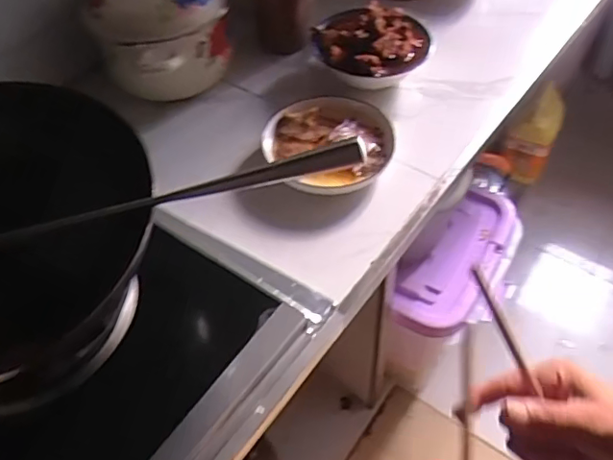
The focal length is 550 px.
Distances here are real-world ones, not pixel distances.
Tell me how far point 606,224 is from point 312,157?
70.78 inches

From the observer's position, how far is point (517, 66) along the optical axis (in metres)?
0.896

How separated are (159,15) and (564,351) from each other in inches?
53.35

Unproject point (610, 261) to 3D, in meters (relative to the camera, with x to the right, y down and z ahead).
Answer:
(1.056, 0.110, 1.913)

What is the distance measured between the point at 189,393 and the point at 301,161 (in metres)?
0.345

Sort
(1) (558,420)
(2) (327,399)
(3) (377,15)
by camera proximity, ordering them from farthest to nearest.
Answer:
(2) (327,399), (3) (377,15), (1) (558,420)

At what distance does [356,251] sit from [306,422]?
2.524 ft

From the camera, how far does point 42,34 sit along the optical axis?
2.535 ft

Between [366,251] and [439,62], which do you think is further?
[439,62]

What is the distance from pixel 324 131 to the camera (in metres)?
0.763

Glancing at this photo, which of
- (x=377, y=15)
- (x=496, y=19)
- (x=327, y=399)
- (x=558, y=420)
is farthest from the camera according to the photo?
(x=327, y=399)

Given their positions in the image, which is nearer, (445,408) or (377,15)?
(377,15)

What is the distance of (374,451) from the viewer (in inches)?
51.11

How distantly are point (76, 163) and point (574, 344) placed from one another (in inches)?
56.13

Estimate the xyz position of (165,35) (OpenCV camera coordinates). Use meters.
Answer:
(-0.190, -0.264, 0.744)

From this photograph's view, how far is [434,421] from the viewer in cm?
134.7

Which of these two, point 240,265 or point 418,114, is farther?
point 418,114

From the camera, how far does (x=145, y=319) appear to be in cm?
64.8

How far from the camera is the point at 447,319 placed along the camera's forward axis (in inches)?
42.51

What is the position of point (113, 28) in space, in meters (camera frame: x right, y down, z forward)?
(-0.262, -0.274, 0.747)

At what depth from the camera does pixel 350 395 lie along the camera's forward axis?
4.349 feet

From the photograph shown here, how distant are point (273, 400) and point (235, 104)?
483 mm

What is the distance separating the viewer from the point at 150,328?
2.128 ft
